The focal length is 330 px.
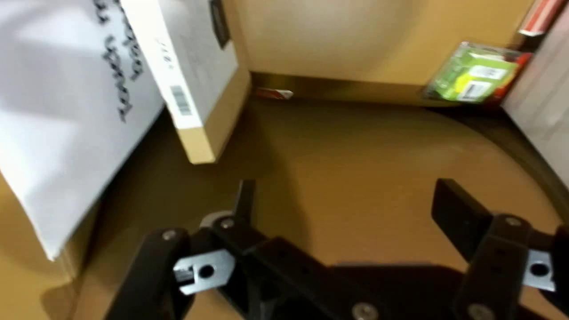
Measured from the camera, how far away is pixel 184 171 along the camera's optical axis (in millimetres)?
369

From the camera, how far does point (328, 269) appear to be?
0.087 m

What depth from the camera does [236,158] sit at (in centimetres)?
39.3

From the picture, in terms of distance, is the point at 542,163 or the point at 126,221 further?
the point at 542,163

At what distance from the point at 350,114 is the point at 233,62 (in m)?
0.199

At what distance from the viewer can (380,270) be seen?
0.095 m

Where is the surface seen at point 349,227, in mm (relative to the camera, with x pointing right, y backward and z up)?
(69, -355, -73)

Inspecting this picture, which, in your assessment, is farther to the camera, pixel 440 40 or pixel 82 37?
pixel 440 40

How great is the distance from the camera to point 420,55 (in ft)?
1.536

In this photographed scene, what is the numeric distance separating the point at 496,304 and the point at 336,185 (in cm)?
32.2

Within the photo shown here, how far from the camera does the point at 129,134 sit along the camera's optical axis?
327 mm

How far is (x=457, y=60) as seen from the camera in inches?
18.42

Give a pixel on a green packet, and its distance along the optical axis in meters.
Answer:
(475, 75), 0.480 meters

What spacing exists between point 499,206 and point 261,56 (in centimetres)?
37.2

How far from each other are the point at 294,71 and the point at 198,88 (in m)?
0.188

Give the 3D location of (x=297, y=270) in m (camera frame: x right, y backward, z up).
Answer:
(0.003, -0.085, -0.029)

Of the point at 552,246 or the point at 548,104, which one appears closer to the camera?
the point at 552,246

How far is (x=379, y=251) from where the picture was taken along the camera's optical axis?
34.3cm

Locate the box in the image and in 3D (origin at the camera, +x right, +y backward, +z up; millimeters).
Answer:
[191,75], at (-87, -298, 78)
